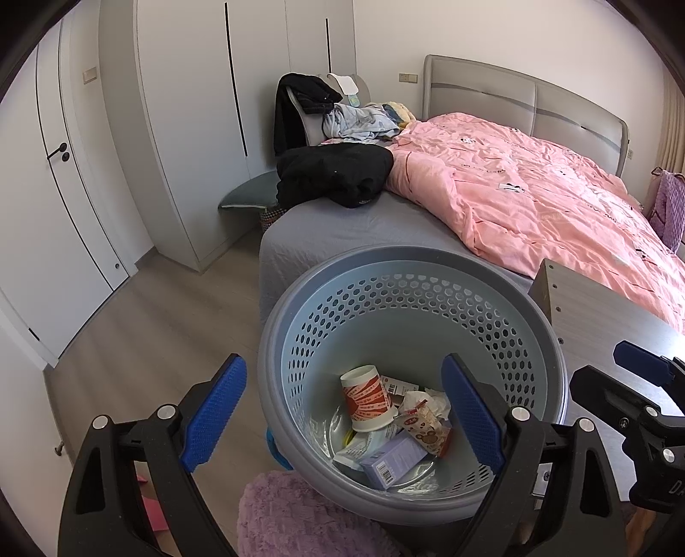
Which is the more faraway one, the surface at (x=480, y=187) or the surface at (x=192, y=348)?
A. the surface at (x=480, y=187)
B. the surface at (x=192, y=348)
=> B
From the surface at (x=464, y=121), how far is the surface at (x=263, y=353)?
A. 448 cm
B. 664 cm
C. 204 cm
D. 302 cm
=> C
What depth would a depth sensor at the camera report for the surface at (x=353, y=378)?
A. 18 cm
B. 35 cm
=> B
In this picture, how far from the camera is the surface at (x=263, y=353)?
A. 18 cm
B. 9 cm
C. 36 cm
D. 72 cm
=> A
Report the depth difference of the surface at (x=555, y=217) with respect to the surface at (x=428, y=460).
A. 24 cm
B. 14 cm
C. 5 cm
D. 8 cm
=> A
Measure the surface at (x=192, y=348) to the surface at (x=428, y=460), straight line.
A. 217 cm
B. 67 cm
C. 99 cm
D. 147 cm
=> C
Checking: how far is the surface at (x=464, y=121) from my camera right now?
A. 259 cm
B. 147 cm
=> B
